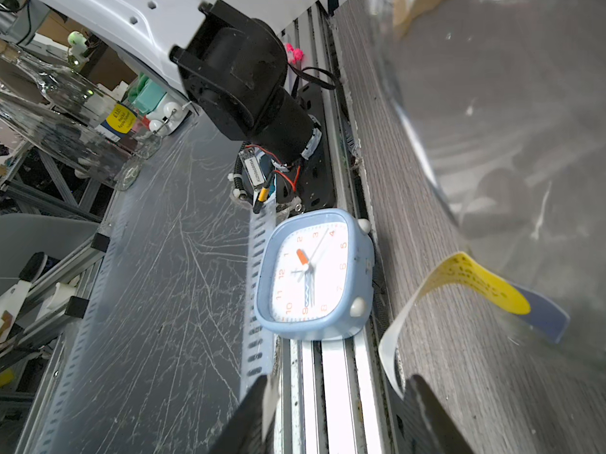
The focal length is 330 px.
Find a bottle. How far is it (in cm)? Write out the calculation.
Pixel: (68, 91)
Endpoints: (62, 111), (84, 78)
Span in pixels = √((84 - 62)² + (111 - 78)²) = 40 px
Real span ≈ 7.1 cm
Distance = focal length · real span / span in pixels = 330 · 7.1 / 40 = 58.6 cm
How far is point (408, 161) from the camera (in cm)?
28.6
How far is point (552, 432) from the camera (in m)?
0.16
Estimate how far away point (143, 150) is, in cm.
68.2
